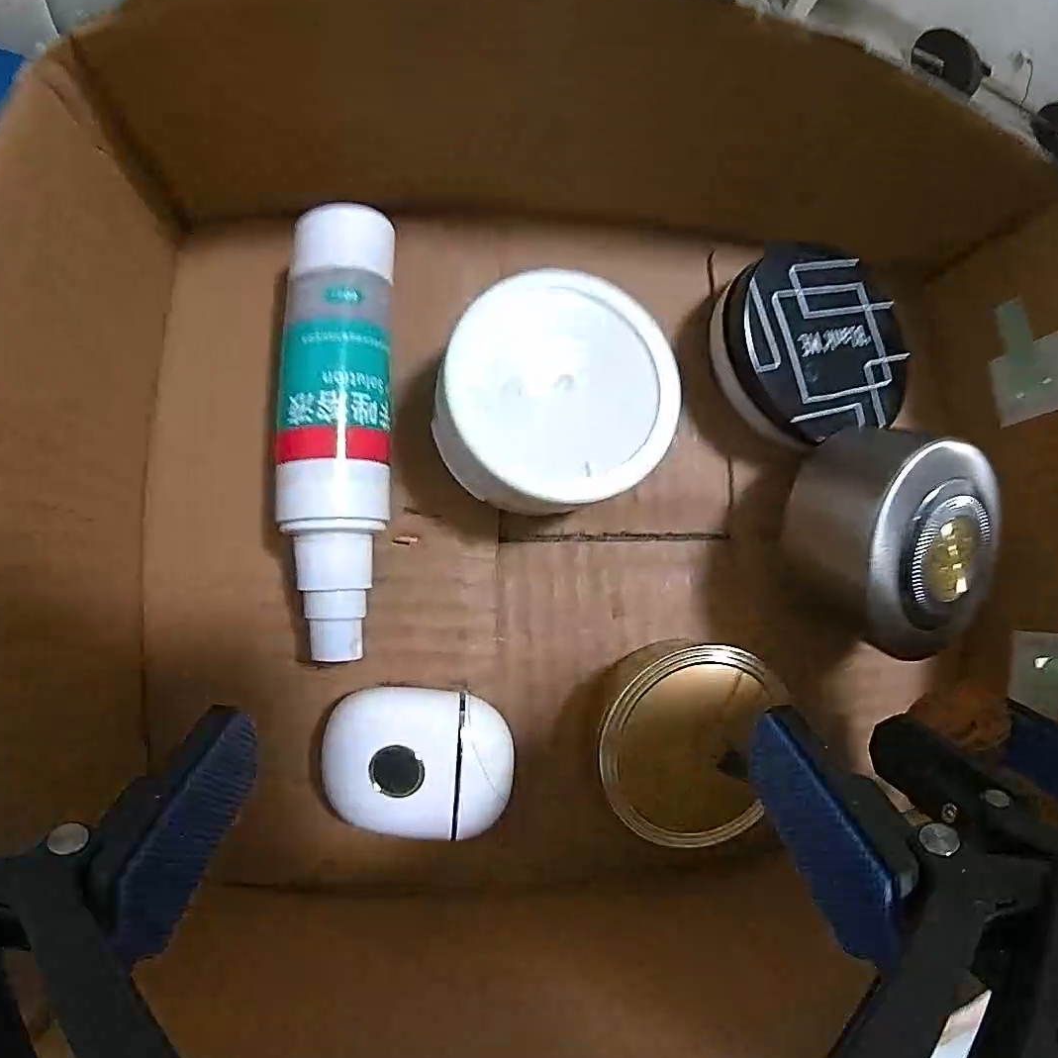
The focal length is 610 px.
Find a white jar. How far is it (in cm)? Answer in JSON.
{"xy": [560, 394], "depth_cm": 15.4}
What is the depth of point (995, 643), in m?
0.181
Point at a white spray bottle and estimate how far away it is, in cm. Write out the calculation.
Position in the image: (337, 414)
Edge pixels: (274, 432), (391, 434)
Size in pixels = sqrt((391 - 274)^2 + (434 - 432)^2) = 117 px
Real size: about 3.2 cm
Depth = focal length * real size / size in pixels = 610 * 3.2 / 117 = 16.7 cm
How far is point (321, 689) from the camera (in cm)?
17.6
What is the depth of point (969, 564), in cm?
13.8
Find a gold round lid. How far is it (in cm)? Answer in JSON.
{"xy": [684, 741], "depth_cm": 15.9}
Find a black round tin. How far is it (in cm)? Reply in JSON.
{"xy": [817, 344], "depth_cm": 17.2}
